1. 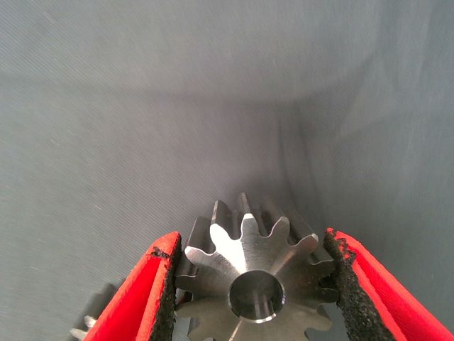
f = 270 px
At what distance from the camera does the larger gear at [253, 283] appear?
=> approx. 7.9 cm
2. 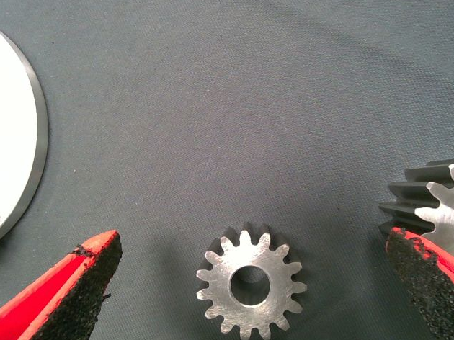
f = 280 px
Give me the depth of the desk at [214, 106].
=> approx. 13.6 cm
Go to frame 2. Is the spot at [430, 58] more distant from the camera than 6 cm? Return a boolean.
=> true
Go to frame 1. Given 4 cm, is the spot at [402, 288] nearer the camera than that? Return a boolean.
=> false
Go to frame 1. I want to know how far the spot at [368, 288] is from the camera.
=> approx. 6.8 cm
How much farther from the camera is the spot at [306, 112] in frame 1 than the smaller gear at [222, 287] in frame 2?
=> 2.5 cm
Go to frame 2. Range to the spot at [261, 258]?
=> approx. 10.8 cm
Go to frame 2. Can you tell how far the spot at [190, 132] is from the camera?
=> approx. 13.7 cm
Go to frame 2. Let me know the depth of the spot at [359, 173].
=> approx. 12.9 cm
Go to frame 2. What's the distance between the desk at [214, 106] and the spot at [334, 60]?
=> approx. 6.2 cm
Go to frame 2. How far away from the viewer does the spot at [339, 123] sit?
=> approx. 13.1 cm
